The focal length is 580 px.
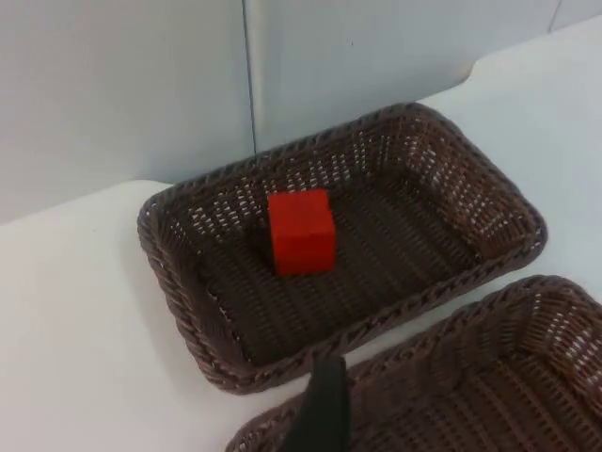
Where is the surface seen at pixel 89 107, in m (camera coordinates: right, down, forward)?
(-0.178, -0.107, 0.481)

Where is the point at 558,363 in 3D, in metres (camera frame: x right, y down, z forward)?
(0.194, 0.097, 0.447)

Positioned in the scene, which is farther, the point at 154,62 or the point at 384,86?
the point at 384,86

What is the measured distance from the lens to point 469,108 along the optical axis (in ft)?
2.090

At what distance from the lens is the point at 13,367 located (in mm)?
456

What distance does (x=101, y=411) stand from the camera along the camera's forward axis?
1.436 ft

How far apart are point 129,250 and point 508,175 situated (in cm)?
37.4

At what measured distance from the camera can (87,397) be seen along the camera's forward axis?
1.454ft

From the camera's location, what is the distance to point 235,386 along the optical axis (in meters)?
0.376

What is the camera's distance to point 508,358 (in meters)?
0.454

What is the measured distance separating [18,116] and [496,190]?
1.279ft

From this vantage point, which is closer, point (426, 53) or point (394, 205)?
point (394, 205)

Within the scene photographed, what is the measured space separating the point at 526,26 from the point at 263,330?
489 mm

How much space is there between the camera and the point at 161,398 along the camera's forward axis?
1.455 feet

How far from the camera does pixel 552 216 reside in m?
0.553

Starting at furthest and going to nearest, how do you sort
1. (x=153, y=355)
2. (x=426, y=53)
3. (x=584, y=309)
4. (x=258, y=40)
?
1. (x=426, y=53)
2. (x=258, y=40)
3. (x=153, y=355)
4. (x=584, y=309)

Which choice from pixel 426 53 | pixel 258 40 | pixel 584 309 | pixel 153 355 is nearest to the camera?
pixel 584 309

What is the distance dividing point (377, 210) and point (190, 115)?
7.68 inches

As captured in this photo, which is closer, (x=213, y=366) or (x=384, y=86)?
(x=213, y=366)

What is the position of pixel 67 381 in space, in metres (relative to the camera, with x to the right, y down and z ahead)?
(-0.184, 0.112, 0.450)

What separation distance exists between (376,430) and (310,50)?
13.57 inches

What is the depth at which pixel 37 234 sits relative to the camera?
53.0cm

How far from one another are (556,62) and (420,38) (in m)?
0.189
